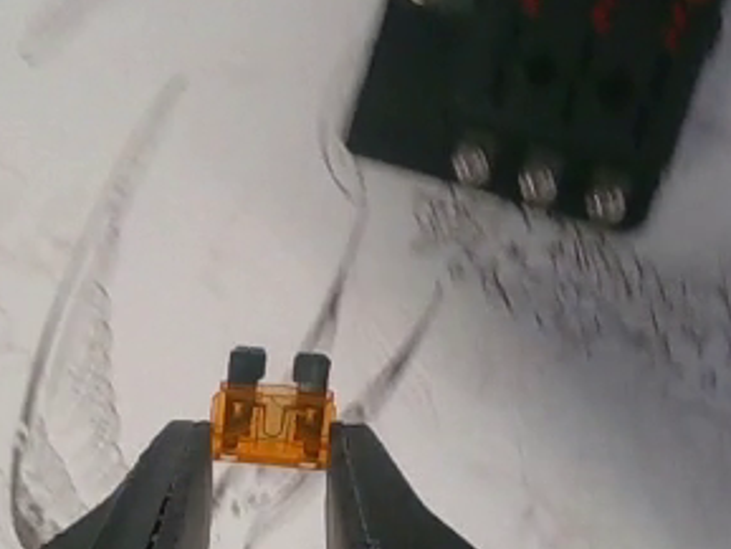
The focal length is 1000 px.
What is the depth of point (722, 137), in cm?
21.8
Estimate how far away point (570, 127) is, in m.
0.204
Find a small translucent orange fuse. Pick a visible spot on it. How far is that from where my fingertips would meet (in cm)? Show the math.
Where the fingertips would meet: pixel (240, 447), depth: about 14.9 cm
Small translucent orange fuse: pixel (261, 423), depth: about 14.6 cm
Forward = object depth - fingertip depth = 14.6 - 14.9 = -0.3 cm
Right of the fingertips: about 0.3 cm
Down from the fingertips: about -0.4 cm
Total distance = sqrt(forward^2 + right^2 + down^2) = sqrt((-0.3)^2 + 0.3^2 + (-0.4)^2) = 0.6 cm
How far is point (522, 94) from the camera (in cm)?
20.5
